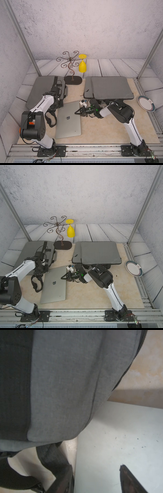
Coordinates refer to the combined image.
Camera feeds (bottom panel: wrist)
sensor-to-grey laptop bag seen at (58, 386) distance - 86 millimetres
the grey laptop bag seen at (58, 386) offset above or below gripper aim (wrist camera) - up 70 millimetres
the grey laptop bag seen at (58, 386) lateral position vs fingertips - left 31 millimetres
